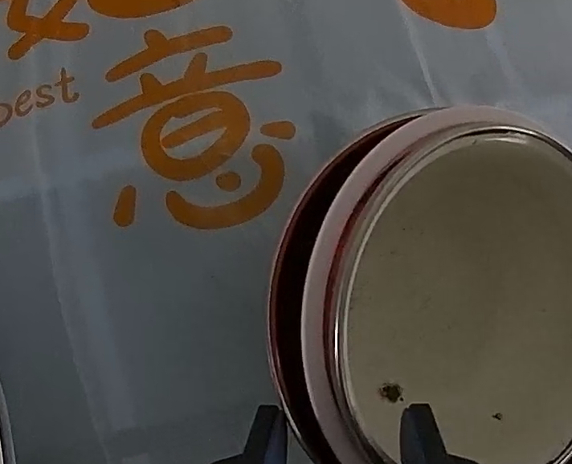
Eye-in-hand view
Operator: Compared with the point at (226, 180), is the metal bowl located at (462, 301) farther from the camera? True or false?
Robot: false
